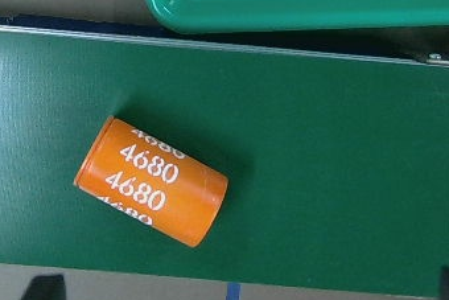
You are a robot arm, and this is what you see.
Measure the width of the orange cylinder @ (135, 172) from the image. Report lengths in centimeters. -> 4.7
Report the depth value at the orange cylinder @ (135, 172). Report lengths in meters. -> 0.364
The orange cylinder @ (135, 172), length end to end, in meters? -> 0.084
